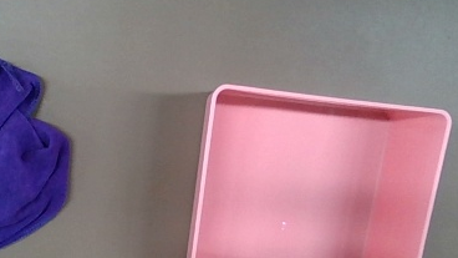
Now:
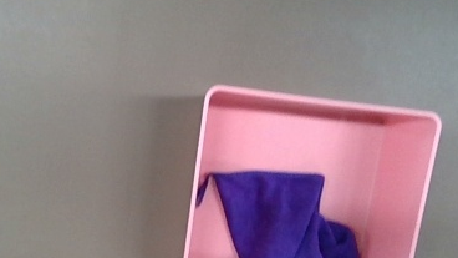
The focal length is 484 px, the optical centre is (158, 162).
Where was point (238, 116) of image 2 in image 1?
[243, 113]
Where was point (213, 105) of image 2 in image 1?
[219, 103]
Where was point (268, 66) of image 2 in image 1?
[272, 61]
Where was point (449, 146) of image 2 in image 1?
[454, 141]
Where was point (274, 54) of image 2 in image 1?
[279, 48]
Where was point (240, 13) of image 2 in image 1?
[244, 6]
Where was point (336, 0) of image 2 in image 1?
out of view
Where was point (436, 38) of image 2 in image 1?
[442, 31]
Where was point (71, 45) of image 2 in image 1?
[69, 41]
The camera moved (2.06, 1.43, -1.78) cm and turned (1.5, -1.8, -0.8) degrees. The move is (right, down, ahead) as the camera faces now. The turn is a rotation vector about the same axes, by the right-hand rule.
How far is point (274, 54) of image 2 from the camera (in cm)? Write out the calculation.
In image 1: (279, 48)
Lens distortion: small
Corrected for the turn = (279, 48) rotated by (-1.5, 1.8, 0.8) degrees = (296, 62)
Shift in x = 296 - 274 = 22 px
Pixels from centre = 296 - 158 = 138 px
Depth = (focal length * move right - pixels from centre * move ahead) / shift = (484 * 2.06 - 138 * (-1.78)) / 22 = (997.04 - (-245.64)) / 22 = 1242.68 / 22 = 56.5 cm
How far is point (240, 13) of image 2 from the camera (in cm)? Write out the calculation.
In image 1: (244, 6)
Lens distortion: small
Corrected for the turn = (244, 6) rotated by (-1.5, 1.8, 0.8) degrees = (261, 20)
Shift in x = 261 - 240 = 21 px
Pixels from centre = 261 - 158 = 103 px
Depth = (focal length * move right - pixels from centre * move ahead) / shift = (484 * 2.06 - 103 * (-1.78)) / 21 = (997.04 - (-183.34)) / 21 = 1180.38 / 21 = 56.2 cm
